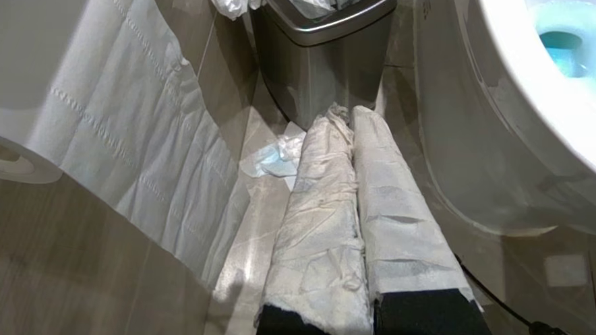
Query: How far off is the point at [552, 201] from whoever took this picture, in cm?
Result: 45.6 cm.
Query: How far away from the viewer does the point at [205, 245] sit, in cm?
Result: 37.0 cm.
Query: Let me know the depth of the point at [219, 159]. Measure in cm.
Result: 35.5 cm.
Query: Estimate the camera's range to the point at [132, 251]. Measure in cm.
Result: 44.4 cm.
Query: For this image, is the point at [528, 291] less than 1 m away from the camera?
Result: Yes.
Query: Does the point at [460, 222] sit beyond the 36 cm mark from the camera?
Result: Yes.
